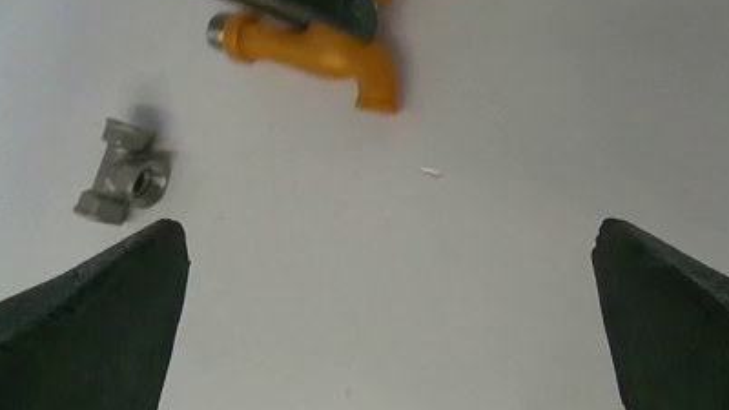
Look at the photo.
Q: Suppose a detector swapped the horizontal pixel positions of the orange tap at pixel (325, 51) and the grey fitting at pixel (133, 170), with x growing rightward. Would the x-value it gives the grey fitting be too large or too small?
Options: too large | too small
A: too large
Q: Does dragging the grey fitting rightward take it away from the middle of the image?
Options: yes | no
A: no
